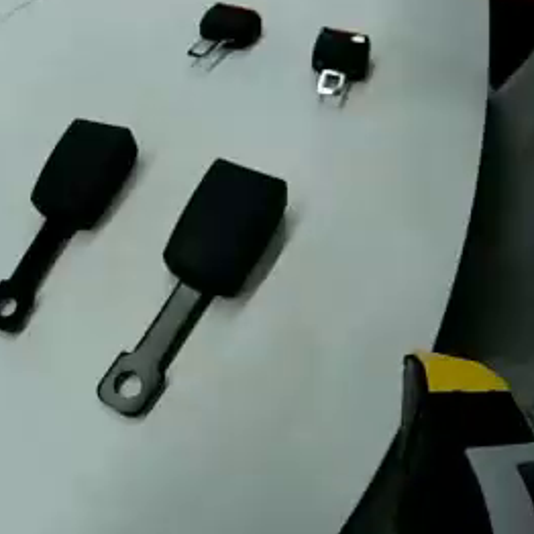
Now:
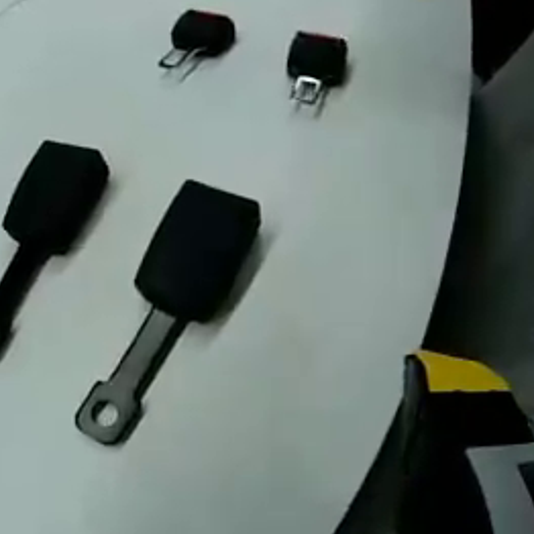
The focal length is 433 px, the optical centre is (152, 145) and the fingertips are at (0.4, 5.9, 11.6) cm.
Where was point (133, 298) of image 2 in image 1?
[160, 271]
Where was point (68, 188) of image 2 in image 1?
[97, 165]
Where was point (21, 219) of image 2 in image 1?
[48, 193]
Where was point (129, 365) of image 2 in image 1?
[154, 337]
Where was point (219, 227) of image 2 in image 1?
[247, 205]
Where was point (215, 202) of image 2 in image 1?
[243, 181]
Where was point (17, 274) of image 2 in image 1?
[42, 247]
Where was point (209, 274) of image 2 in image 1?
[236, 249]
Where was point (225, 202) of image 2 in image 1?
[253, 181]
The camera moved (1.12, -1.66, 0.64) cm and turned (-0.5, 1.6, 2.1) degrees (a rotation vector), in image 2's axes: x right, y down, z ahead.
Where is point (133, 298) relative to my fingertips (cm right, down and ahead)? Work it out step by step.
Same point in image 1: (160, 271)
Lens distortion: too large to triangulate
Depth ≈ 24.3 cm
Right of the camera ≈ -1.1 cm
Down from the camera ≈ 9.0 cm
Offset = (right, down, depth) - fingertips = (-1.1, 9.0, 24.3) - (0.4, 5.9, 11.6) = (-1.5, 3.1, 12.7) cm
Is that point where the fingertips would close? no
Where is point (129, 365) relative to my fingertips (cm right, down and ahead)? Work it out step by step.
Same point in image 1: (154, 337)
Lens distortion: too large to triangulate
Depth ≈ 20.9 cm
Right of the camera ≈ -1.2 cm
Down from the camera ≈ 11.7 cm
Offset = (right, down, depth) - fingertips = (-1.2, 11.7, 20.9) - (0.4, 5.9, 11.6) = (-1.6, 5.8, 9.3) cm
Is that point where the fingertips would close? no
